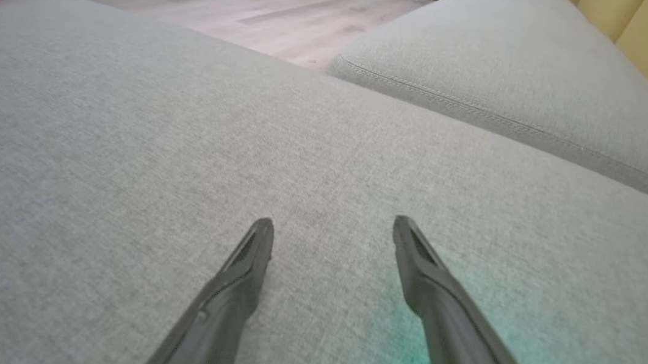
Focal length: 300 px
Tell me the distance from the camera to the spot at pixel column 575, row 30.
1. 74cm
2. 118cm
3. 46cm

1.

Estimate the camera's range to the spot at pixel column 396, row 136.
1. 12cm
2. 32cm
3. 19cm

3.

Which sits further from the lens, the spot at pixel column 543, row 243 or the spot at pixel column 130, row 241?
1. the spot at pixel column 543, row 243
2. the spot at pixel column 130, row 241

1.

What's the distance to the spot at pixel column 291, row 152 from the camera position?
1. 11cm
2. 16cm
3. 7cm
4. 23cm

2.

Estimate depth: the spot at pixel column 301, row 240.
1. 12cm
2. 6cm

1.

